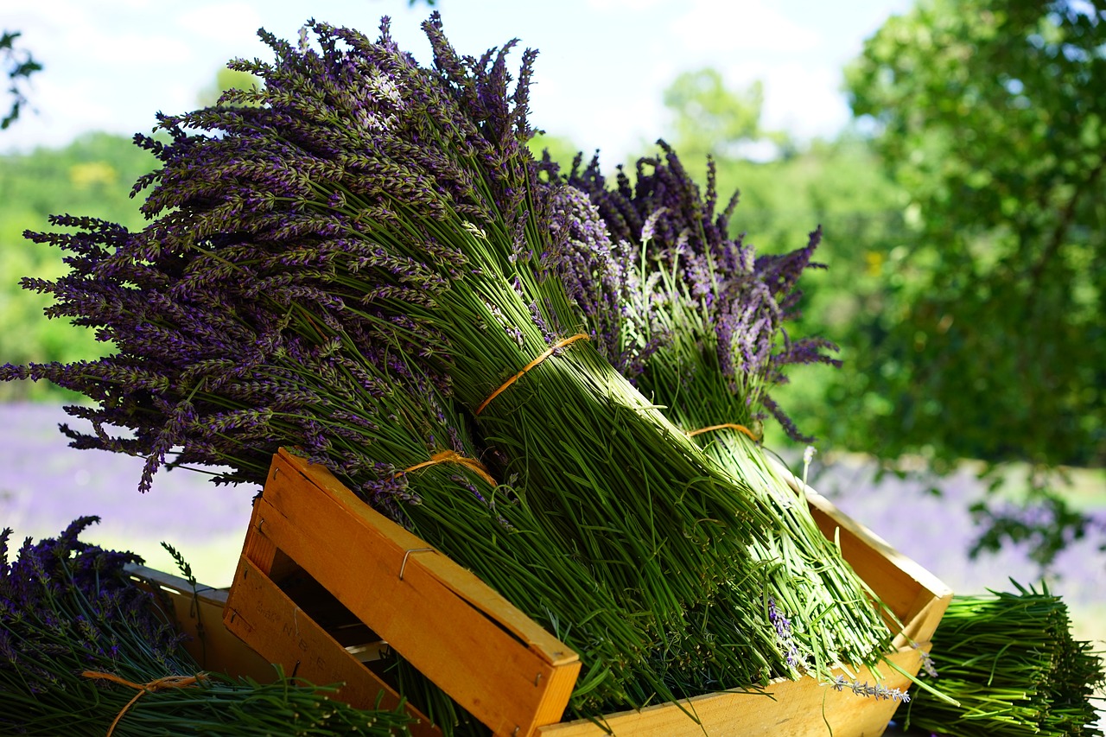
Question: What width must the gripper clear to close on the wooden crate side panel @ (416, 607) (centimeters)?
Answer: 6.6 cm

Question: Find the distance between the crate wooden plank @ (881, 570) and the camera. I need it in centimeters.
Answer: 110.9 cm

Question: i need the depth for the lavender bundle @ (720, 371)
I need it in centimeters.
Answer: 110.8 cm

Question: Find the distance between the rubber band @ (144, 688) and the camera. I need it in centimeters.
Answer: 84.4 cm

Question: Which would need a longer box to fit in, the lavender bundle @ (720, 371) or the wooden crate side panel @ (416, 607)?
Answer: the lavender bundle

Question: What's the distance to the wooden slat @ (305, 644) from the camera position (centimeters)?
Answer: 88.9 cm

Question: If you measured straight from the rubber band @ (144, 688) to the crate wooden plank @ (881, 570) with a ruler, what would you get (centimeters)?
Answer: 63.0 cm

